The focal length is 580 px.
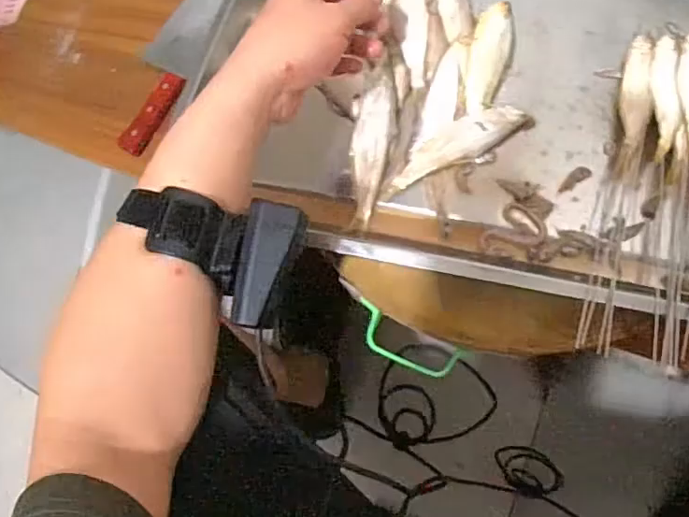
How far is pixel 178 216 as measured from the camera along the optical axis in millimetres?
312

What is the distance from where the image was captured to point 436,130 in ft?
1.599

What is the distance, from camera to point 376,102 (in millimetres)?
496

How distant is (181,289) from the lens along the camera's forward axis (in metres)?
0.295

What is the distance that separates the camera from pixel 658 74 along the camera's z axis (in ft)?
1.426

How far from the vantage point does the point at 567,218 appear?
1.507 ft

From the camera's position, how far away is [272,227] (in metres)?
0.323

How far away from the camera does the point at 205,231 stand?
318mm
